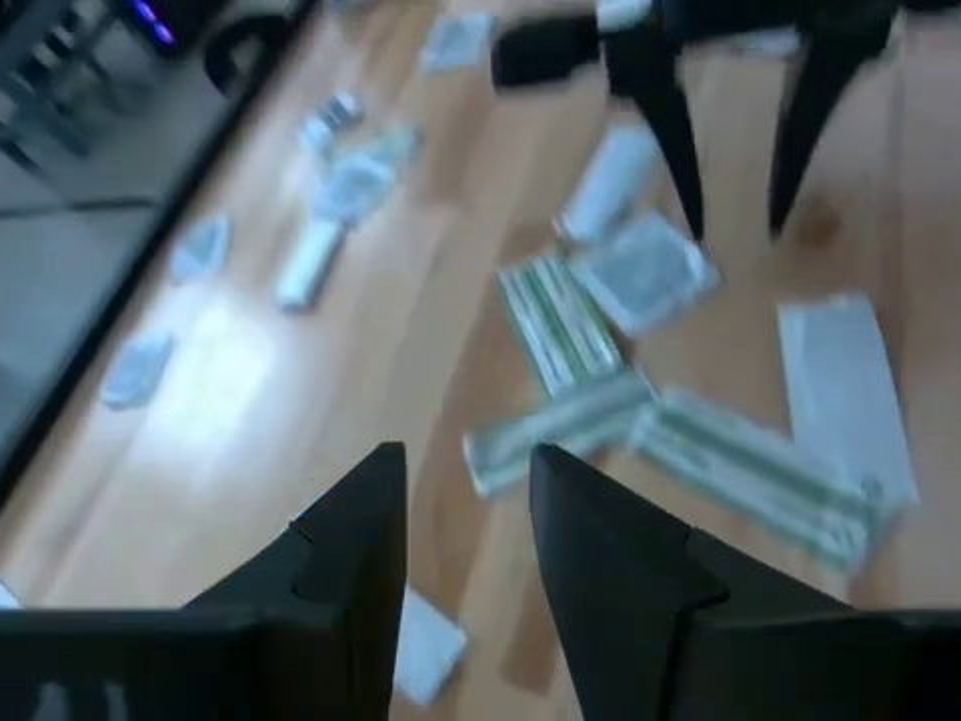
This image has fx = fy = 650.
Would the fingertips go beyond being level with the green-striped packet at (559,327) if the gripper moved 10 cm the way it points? no
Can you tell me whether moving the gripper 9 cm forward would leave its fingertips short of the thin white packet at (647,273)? yes
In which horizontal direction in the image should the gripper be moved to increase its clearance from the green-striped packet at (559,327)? left
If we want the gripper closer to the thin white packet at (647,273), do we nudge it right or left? right
